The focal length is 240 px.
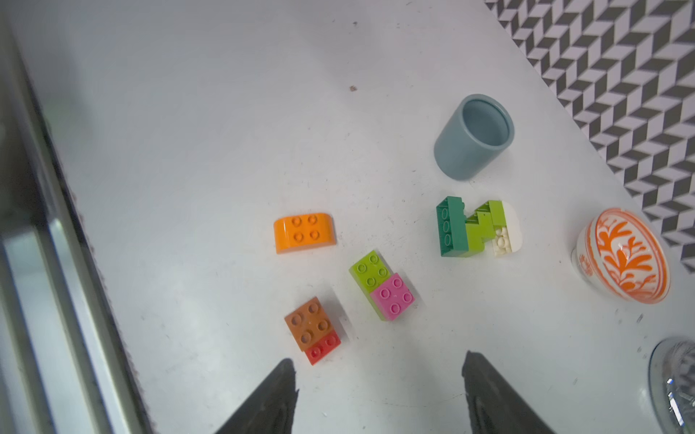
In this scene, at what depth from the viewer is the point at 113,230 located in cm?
22.7

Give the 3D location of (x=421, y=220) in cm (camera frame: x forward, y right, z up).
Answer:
(31.2, 7.7, 0.6)

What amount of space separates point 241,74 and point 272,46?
6.2 cm

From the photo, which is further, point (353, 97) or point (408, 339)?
point (353, 97)

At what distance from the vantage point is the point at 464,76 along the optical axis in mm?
422

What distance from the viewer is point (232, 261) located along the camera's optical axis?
24.5 cm

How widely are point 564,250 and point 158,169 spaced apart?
1.740 feet

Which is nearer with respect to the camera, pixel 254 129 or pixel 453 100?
pixel 254 129

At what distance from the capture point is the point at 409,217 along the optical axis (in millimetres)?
309

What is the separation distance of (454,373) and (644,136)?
0.467 metres

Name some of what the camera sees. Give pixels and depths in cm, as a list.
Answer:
- orange brick (304, 232): 25.4 cm

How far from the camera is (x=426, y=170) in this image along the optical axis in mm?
338

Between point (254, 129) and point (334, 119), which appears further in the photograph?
point (334, 119)

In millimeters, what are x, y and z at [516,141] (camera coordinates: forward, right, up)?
(404, 256, 132)

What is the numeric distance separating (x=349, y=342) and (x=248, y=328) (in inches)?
3.90

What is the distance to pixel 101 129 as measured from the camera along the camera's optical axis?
0.249 meters

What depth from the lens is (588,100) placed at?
42.5cm

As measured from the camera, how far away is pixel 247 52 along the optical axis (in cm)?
32.1
